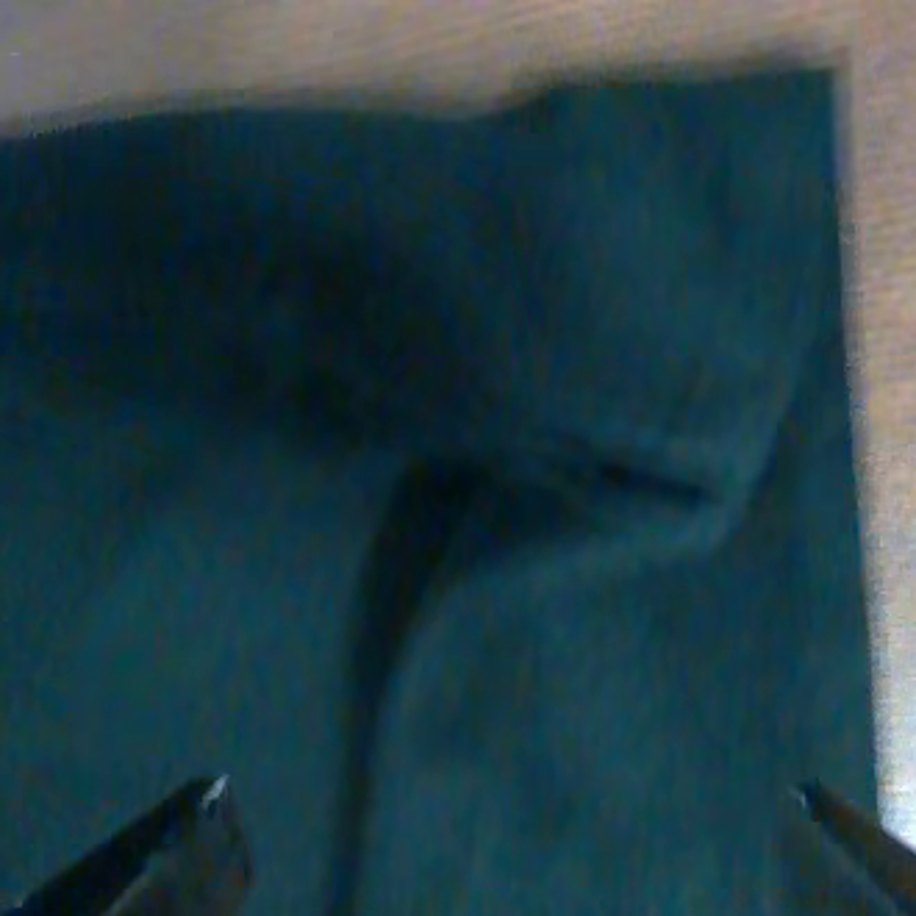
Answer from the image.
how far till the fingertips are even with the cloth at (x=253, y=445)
128 mm
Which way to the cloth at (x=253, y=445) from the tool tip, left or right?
left
